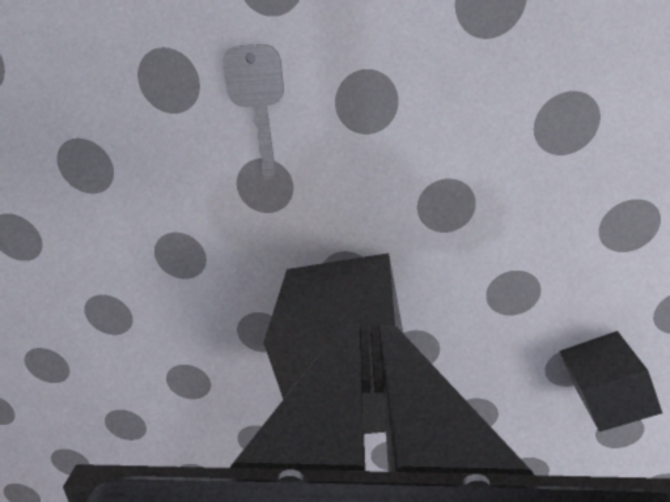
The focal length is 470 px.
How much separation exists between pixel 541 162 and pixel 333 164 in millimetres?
90

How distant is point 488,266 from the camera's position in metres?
0.227

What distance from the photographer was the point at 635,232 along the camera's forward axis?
0.214 m

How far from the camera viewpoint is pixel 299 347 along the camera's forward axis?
0.598 feet

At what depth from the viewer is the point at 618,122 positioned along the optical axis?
0.193 metres

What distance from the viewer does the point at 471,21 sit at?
180mm

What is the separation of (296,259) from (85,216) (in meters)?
0.104

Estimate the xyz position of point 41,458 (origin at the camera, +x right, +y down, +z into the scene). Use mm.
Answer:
(-194, 137, 312)

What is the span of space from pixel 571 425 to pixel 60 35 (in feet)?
1.047

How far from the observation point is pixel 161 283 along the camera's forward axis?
0.797 feet

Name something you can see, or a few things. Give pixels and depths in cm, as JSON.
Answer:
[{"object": "block", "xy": [323, 311], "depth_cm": 19.3}, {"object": "key", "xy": [255, 90], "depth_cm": 19.3}]

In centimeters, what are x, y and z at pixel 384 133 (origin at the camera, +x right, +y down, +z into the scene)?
(2.1, -5.0, 20.1)

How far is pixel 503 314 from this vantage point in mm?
239

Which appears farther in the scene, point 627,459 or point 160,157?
point 627,459

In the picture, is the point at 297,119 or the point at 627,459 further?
the point at 627,459

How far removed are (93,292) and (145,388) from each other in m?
0.068

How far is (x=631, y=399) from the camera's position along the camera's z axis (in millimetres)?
221
